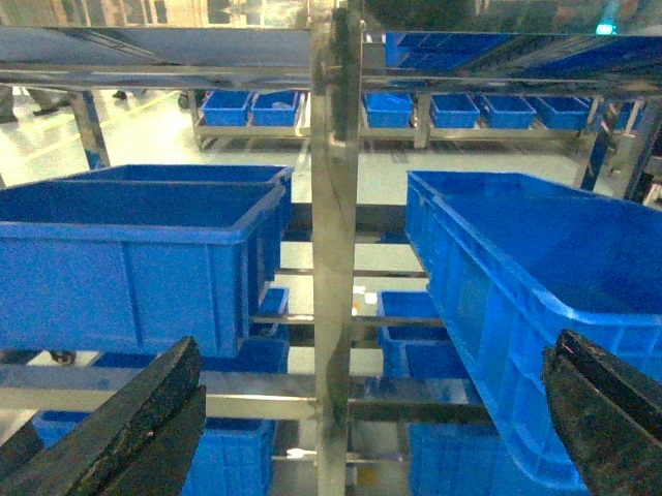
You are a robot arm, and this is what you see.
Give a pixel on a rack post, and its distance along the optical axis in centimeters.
(x=336, y=259), 38.3 centimeters
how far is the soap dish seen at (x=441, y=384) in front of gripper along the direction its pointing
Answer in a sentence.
I'd need a view that shows the soap dish, and this one doesn't.
